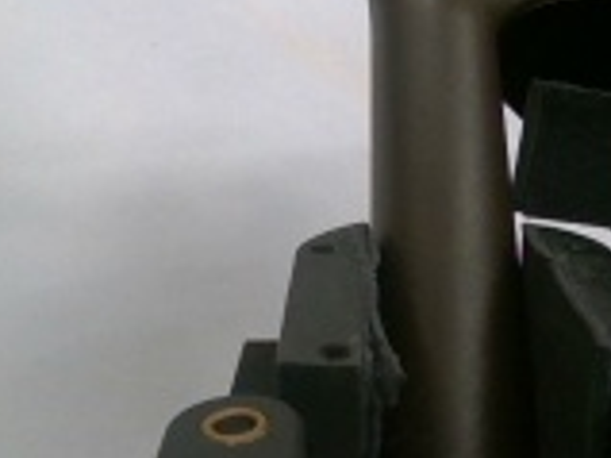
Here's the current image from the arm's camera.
How far away from the viewer does the comb at (451, 305) sit in mm? No need to be exact. Digits only.
Answer: 91
Please tell me whether point (67, 417) or point (320, 209) is farther from the camera.
Answer: point (320, 209)
Is point (386, 186) in front of point (593, 432), as seen from the camera? Answer yes or no.
Answer: no
Check: point (493, 452) nearer than 50mm to camera? Answer yes or no.
Answer: no
Depth estimate for point (182, 340), please. Report lengths in mm. No need to be exact. Digits only.
Answer: 197
